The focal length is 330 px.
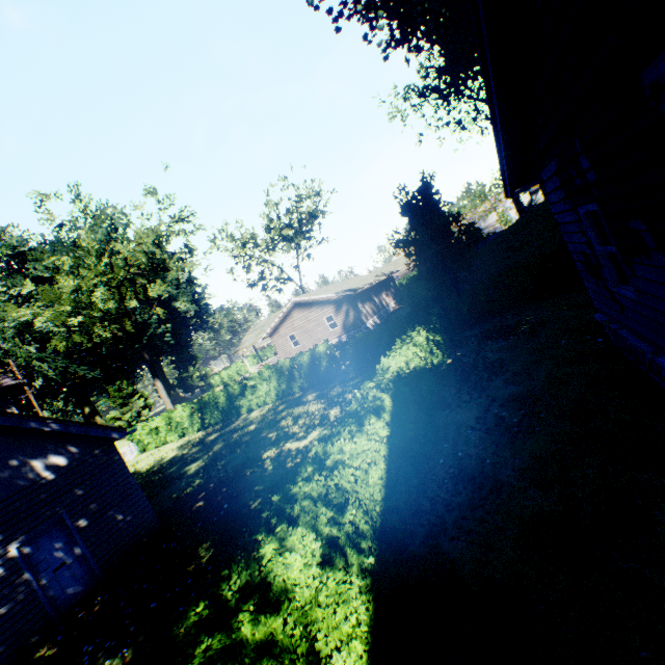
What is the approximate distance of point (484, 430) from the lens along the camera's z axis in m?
7.34

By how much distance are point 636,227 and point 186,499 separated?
48.3 feet

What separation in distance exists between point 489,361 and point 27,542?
14.1 m

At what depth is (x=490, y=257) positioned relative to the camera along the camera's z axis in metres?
28.7

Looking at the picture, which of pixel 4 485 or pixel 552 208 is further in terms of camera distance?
pixel 4 485

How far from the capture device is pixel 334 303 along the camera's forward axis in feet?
108

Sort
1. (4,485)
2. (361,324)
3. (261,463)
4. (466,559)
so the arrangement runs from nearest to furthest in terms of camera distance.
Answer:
1. (466,559)
2. (4,485)
3. (261,463)
4. (361,324)

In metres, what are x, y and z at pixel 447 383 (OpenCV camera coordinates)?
(3.79, 1.70, 10.97)

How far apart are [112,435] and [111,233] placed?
194 ft

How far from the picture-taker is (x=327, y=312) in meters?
33.5

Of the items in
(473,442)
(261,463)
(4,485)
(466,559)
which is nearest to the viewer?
(466,559)

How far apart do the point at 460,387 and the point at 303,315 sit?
2577cm

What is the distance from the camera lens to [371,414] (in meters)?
6.57

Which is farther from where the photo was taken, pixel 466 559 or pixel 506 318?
pixel 506 318

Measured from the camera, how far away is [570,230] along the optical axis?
22.1 feet

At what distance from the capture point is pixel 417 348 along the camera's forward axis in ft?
34.6

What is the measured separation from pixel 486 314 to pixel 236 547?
14.7 metres

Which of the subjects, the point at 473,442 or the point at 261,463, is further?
the point at 261,463

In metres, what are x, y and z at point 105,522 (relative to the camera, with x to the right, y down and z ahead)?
(-6.86, 5.73, 10.05)

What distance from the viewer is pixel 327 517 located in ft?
14.9

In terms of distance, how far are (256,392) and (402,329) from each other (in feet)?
36.6

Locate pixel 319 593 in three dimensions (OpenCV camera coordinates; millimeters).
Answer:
(-144, 2889, 3676)

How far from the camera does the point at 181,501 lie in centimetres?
1270
